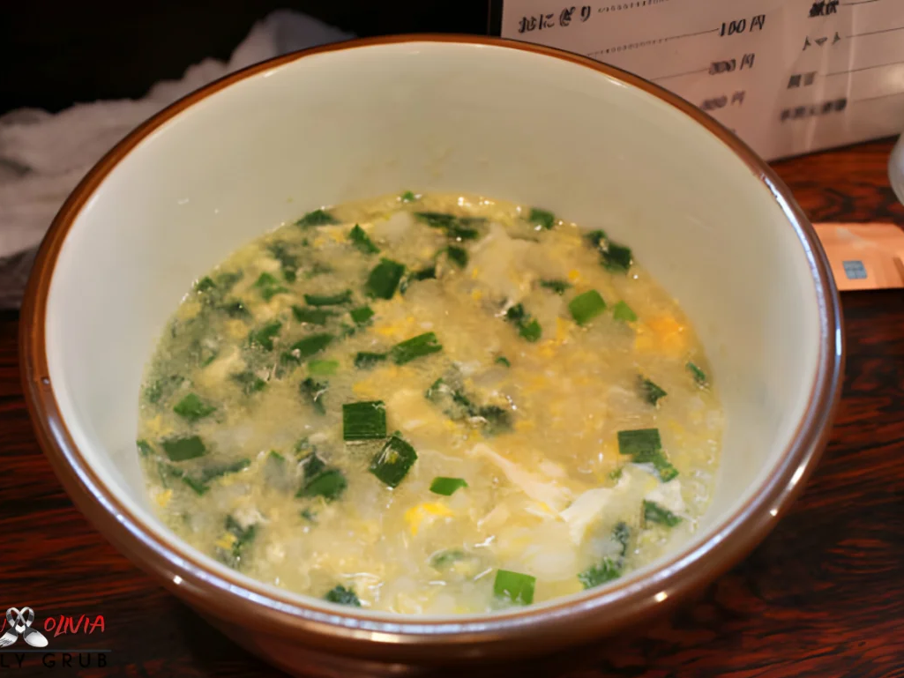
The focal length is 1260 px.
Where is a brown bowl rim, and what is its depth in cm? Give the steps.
Position in the image: (381, 624)
Opposite edges: (38, 428), (825, 434)
Apparent size = √((825 − 38)² + (434 − 428)²) = 787 px
Real size ≈ 15.2 cm
Distance = focal length × real size ÷ apparent size = 1260 × 15.2 ÷ 787 = 24.3 cm
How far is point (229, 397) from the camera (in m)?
0.32
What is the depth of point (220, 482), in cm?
29.9
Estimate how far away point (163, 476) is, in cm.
30.0
